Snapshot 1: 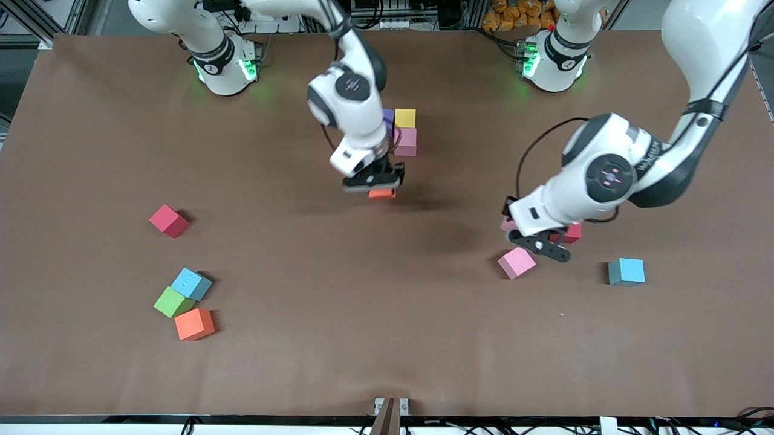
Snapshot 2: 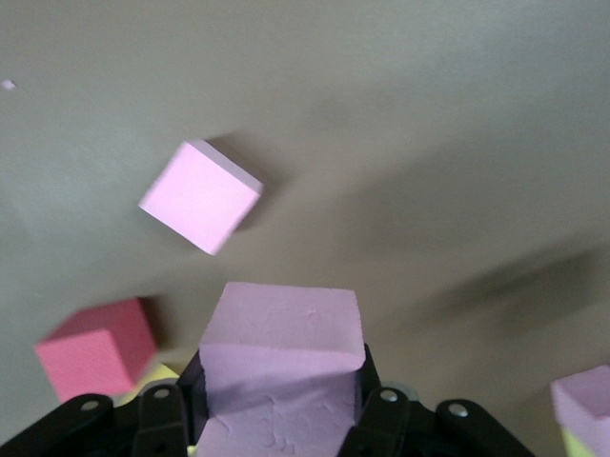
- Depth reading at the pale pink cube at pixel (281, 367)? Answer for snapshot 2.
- Looks like 13.1 centimeters.
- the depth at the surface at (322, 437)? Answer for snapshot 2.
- About 13.9 centimeters from the camera.
